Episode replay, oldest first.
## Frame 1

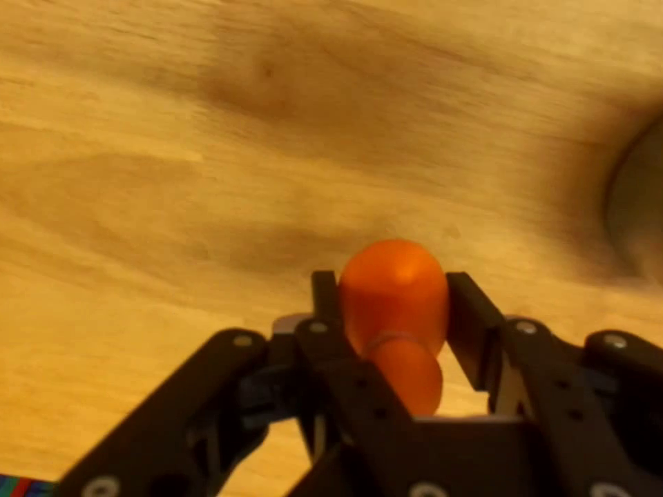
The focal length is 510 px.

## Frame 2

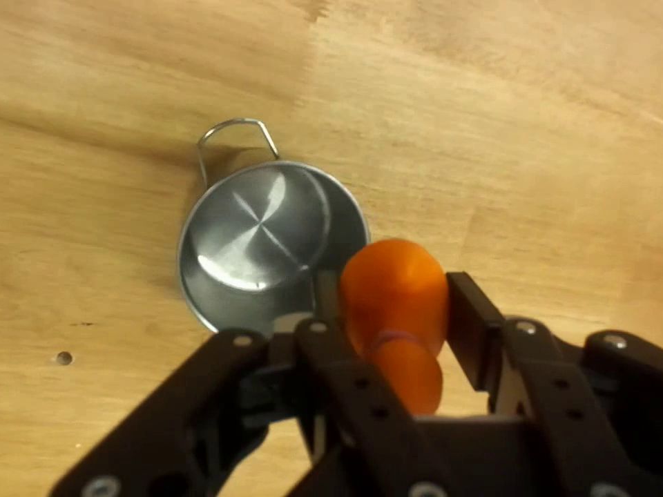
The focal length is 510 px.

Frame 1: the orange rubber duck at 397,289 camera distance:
15.8 centimeters
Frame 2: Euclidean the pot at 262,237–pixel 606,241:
24.7 centimeters
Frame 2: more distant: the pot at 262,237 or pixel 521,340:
the pot at 262,237
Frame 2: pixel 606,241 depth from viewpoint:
37.0 centimeters
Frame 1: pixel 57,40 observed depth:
19.3 centimeters
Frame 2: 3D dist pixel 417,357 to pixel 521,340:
2.9 centimeters
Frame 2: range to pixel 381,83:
29.2 centimeters
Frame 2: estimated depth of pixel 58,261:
27.6 centimeters
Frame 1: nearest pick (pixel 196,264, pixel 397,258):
pixel 397,258
